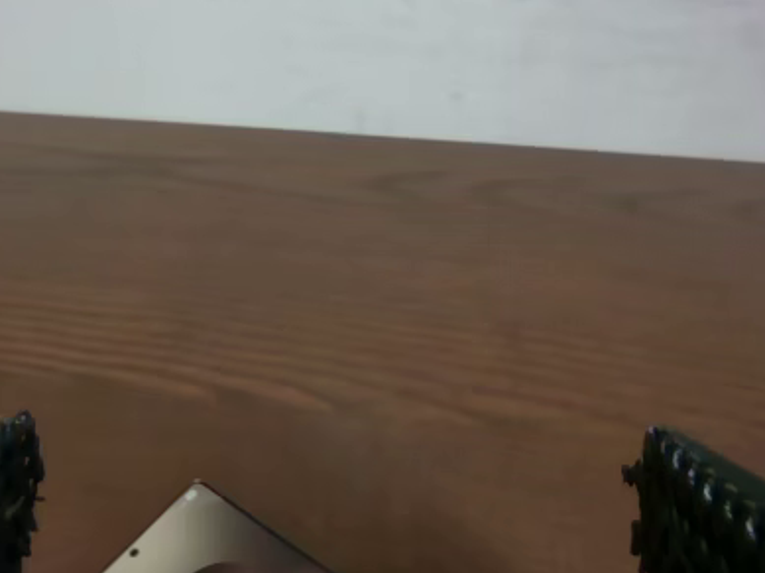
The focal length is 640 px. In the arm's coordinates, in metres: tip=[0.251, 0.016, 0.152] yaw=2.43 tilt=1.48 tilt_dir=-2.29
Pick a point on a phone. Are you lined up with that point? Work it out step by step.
Phone: at (209, 550)
Spot straight below the gripper: below the picture
Gap right in the picture ≈ -0.051 m
Gap up in the picture ≈ 0.083 m
Picture right, in the arm's axes = (cos(yaw), sin(yaw)) = (cos(2.43), sin(2.43)) = (-0.757, 0.653)
Picture up, in the arm's axes = (-sin(yaw), cos(yaw)) = (-0.653, -0.757)
Move = gap right × picture right + gap up × picture up = -0.051 × (-0.757, 0.653) + 0.083 × (-0.653, -0.757) = (-0.016, -0.096) m
Target = tip + move = (0.251, 0.016) + (-0.016, -0.096) = (0.235, -0.080) m
Distance to move = √((-0.016)² + (-0.096)²) = 0.097 m
Lined up (within 0.02 m)? 0.097 ≥ 0.02, so no
